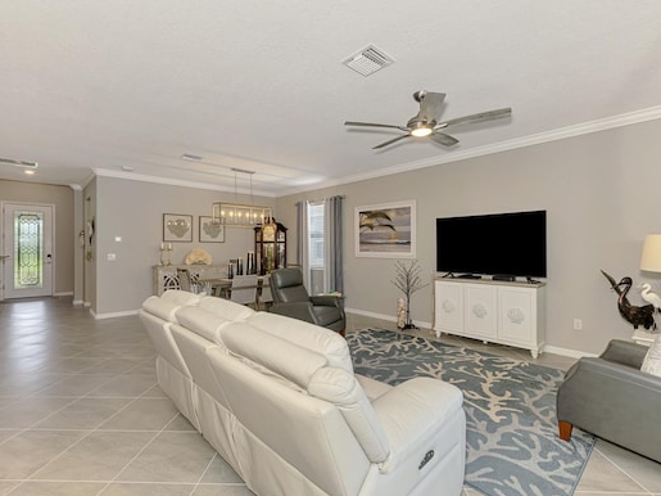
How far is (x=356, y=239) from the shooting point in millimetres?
6600

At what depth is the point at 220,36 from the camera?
226 cm

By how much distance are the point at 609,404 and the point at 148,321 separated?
9.72 ft

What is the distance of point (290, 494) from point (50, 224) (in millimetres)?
10069

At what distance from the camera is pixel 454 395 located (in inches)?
66.6

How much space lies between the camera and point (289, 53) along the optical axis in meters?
2.45

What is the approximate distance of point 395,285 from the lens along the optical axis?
19.5ft

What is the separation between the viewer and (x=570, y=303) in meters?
4.03

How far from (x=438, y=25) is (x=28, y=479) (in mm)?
3561

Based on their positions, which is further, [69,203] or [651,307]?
[69,203]

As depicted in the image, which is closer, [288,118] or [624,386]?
[624,386]

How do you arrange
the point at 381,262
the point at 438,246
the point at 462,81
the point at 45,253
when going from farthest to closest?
1. the point at 45,253
2. the point at 381,262
3. the point at 438,246
4. the point at 462,81

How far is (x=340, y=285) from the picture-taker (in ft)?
22.4

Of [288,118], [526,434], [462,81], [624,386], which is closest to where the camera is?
[624,386]

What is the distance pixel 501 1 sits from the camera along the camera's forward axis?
1.93 metres

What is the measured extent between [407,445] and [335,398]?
1.54 ft

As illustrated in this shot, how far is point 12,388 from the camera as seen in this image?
3193 mm

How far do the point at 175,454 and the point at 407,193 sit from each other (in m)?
4.72

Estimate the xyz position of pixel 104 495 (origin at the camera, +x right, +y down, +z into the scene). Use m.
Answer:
(-1.19, 1.31, 1.85)

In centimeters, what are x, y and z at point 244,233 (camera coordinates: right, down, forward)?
(-200, -34, 816)

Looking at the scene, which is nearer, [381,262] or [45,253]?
[381,262]

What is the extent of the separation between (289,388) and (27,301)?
963cm

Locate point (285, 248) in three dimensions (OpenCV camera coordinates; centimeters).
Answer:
(-106, 2, 828)
